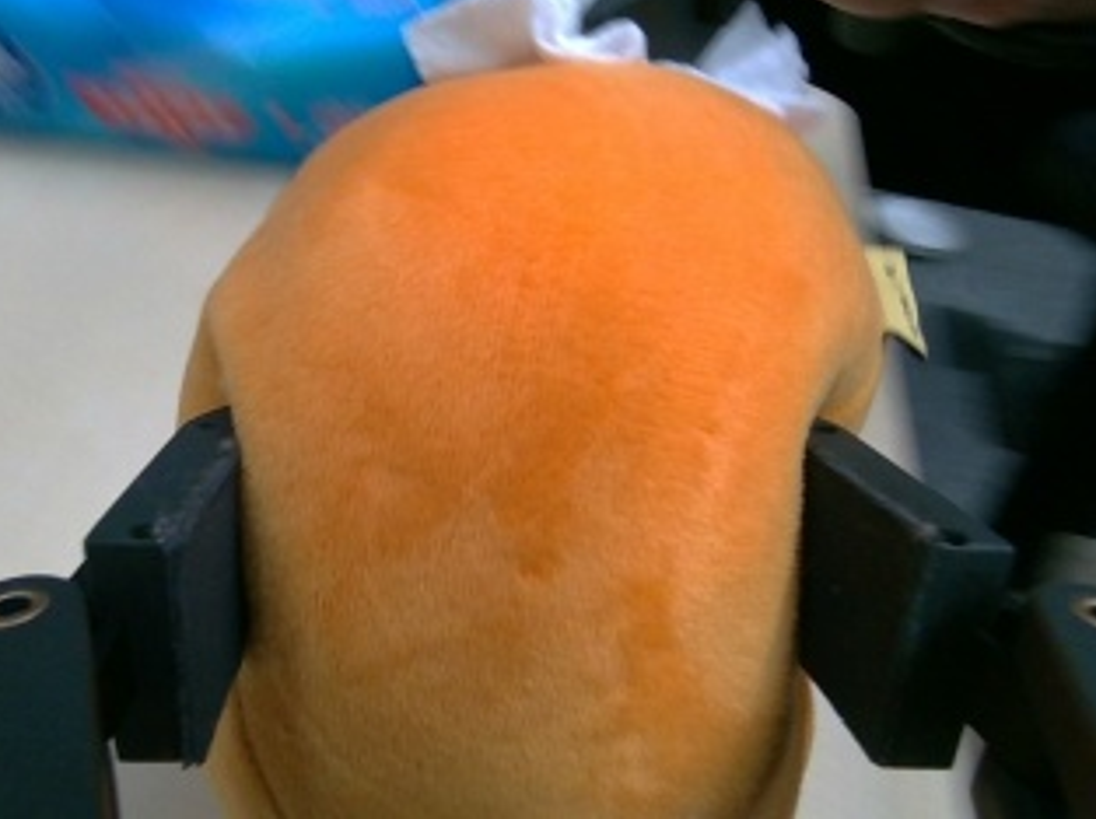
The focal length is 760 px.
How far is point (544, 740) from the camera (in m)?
0.068
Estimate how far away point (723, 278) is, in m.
0.078
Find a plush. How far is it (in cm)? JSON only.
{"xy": [537, 334], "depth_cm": 7.5}
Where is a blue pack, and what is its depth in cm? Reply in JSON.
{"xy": [208, 64], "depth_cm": 26.3}
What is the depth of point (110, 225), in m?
0.266
